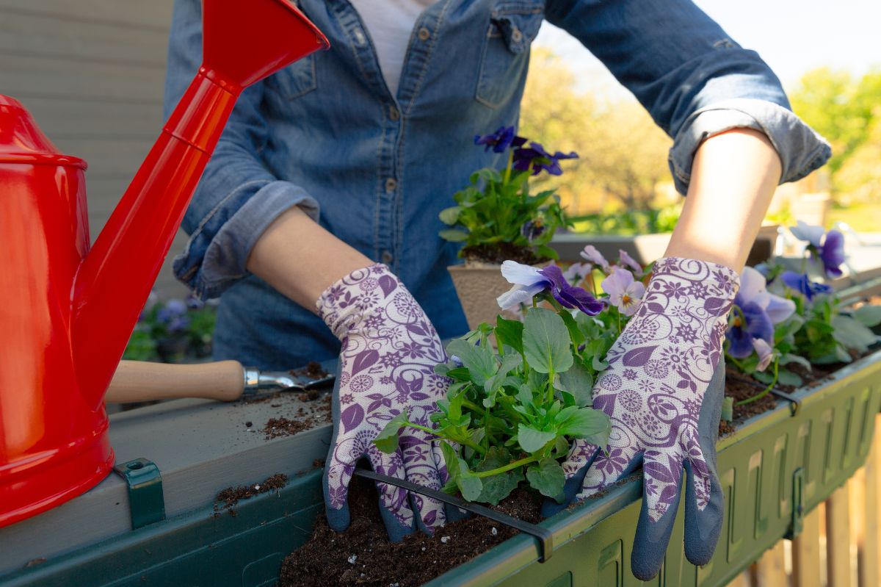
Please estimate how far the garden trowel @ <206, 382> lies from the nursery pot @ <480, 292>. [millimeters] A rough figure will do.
278 mm
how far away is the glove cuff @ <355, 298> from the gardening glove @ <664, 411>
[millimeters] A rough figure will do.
249 mm
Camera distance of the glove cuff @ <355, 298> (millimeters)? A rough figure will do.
668 mm
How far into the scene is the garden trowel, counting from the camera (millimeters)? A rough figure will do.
673 mm
